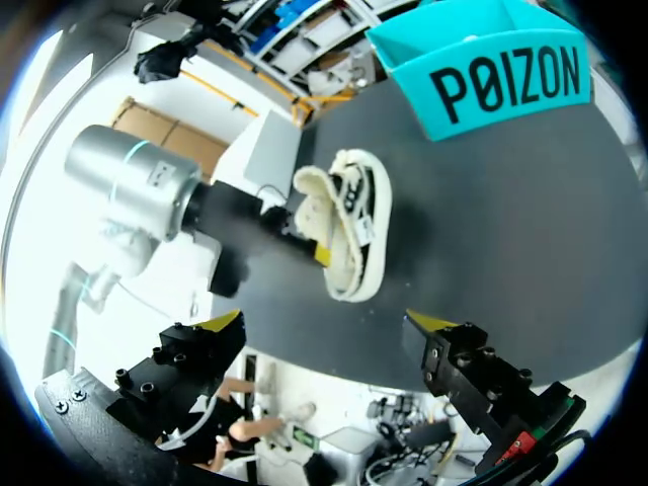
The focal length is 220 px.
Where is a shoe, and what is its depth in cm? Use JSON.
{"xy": [345, 210], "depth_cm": 26.7}
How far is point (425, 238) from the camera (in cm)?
27.2
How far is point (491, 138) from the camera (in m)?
0.228
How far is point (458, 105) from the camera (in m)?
0.223
